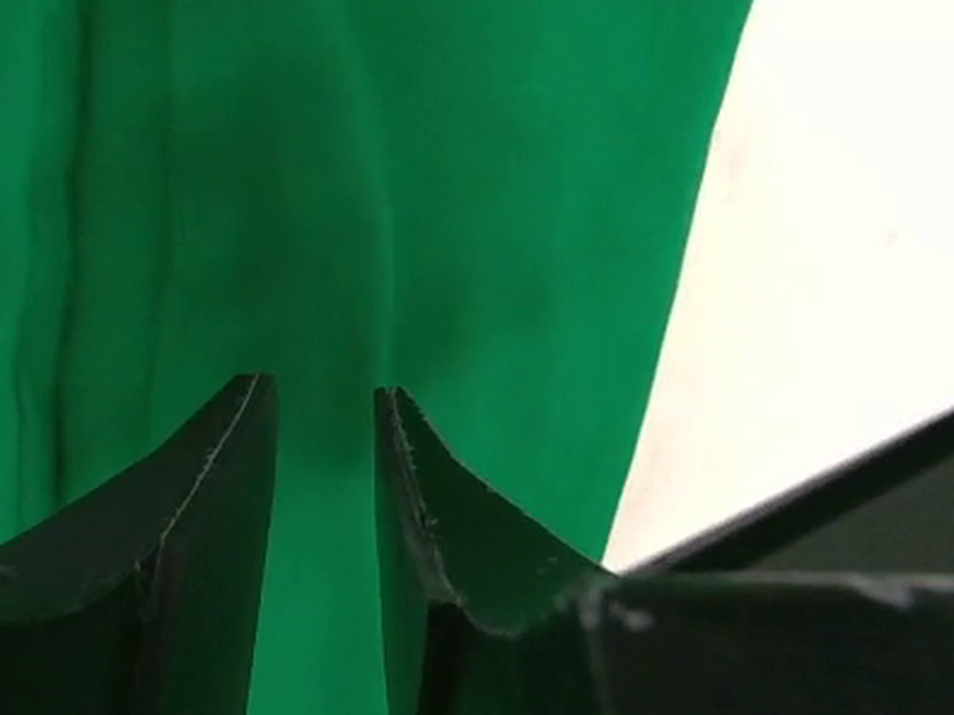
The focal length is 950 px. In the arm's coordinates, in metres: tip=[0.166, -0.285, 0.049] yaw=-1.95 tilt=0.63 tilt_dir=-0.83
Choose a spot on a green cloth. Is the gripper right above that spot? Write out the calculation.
Green cloth: at (64, 66)
Going straight down, the gripper lands at: (283, 344)
Offset right in the image ≈ -0.034 m
Offset up in the image ≈ 0.050 m
Image right, in the arm's axes = (cos(yaw), sin(yaw)) = (cos(-1.95), sin(-1.95)) = (-0.370, -0.929)
Image up, in the arm's axes = (-sin(yaw), cos(yaw)) = (0.929, -0.370)
Move = offset right × image right + offset up × image up = -0.034 × (-0.370, -0.929) + 0.050 × (0.929, -0.370) = (0.059, 0.013) m
New position = tip + move = (0.166, -0.285) + (0.059, 0.013) = (0.225, -0.272) m
Length of the move = √(0.059² + 0.013²) = 0.060 m
Lined up (within 0.02 m)? 0.060 ≥ 0.02, so no
